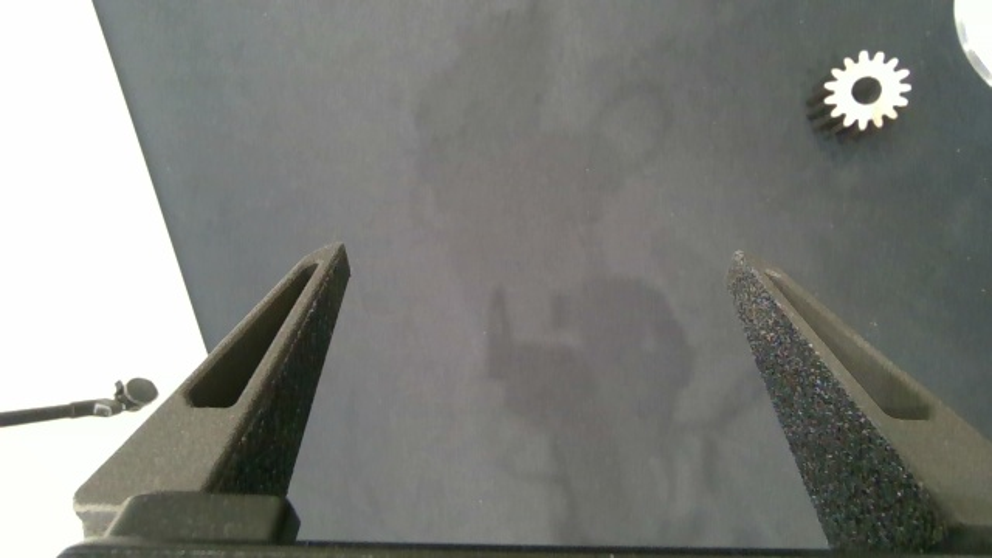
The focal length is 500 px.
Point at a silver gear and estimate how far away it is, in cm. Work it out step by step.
Location: (853, 113)
Edges: (867, 51), (867, 127)
Apparent span = 127 - 51 = 76 px
Real span ≈ 4.1 cm
Distance from the camera = focal length × real span / apparent span = 500 × 4.1 / 76 = 27.0 cm
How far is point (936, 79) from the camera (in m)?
0.29
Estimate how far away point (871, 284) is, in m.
0.30
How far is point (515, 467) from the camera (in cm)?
34.4
